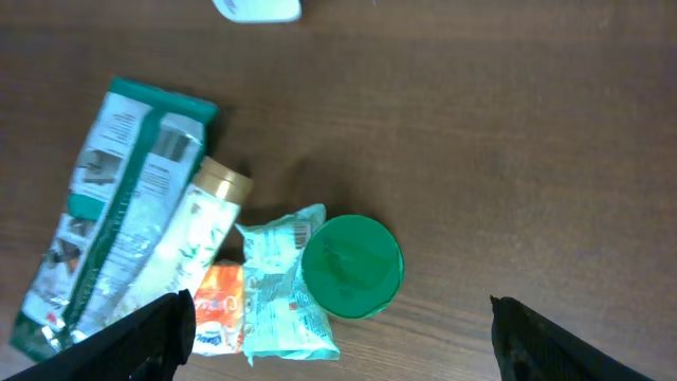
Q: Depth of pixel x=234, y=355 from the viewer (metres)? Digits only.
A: 0.310
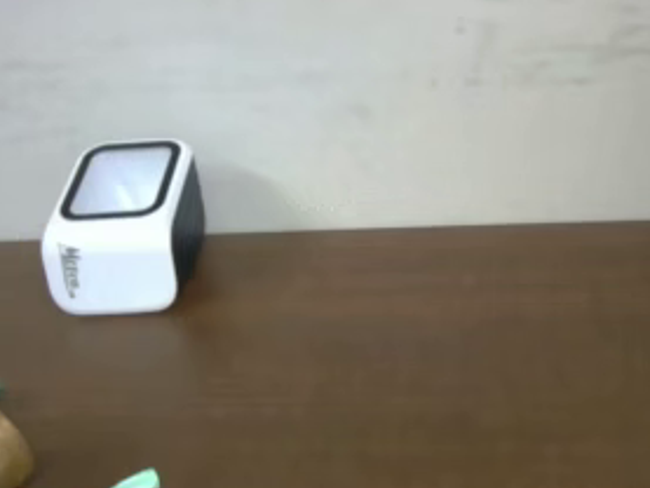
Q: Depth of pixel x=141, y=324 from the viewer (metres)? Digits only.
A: 0.540
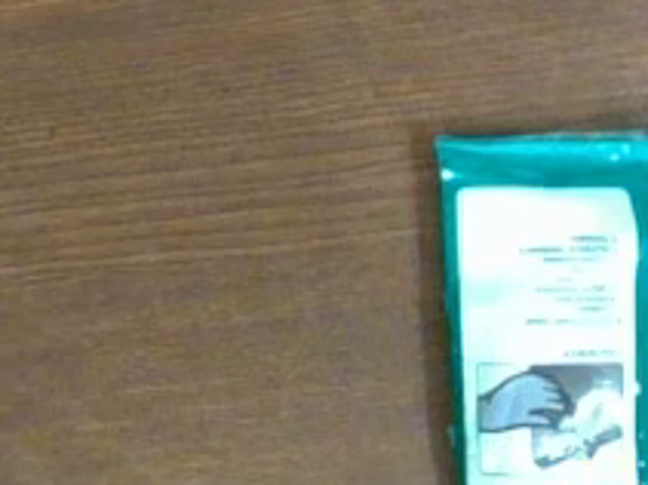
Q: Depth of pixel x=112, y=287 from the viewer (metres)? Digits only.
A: 0.371
